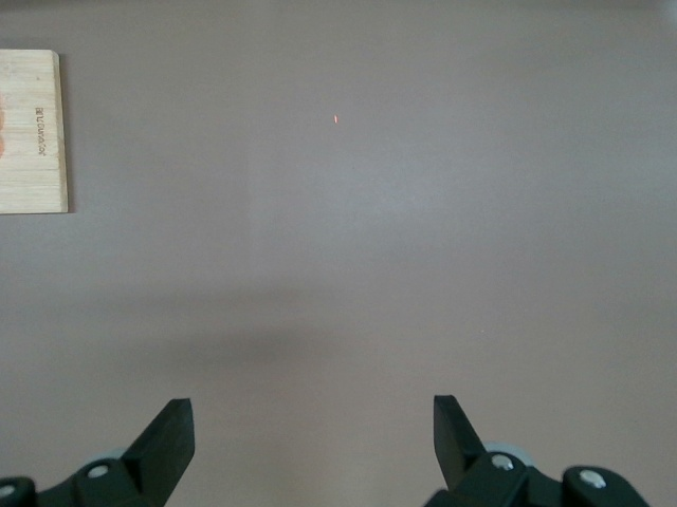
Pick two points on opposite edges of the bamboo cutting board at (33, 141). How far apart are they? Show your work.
Actual span ≈ 24.1 cm
Edge pixels: (33, 51), (33, 212)
Span in pixels = 212 − 51 = 161 px
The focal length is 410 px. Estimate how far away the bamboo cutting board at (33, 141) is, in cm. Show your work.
Depth = focal length × actual span ÷ span in pixels = 410 × 24.1 ÷ 161 = 61.4 cm
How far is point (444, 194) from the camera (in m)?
0.66
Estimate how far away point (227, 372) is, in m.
0.66
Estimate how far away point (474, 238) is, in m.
0.66
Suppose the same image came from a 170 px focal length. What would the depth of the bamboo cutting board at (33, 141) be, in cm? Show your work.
Depth = focal length × actual span ÷ span in pixels = 170 × 24.1 ÷ 161 = 25.4 cm
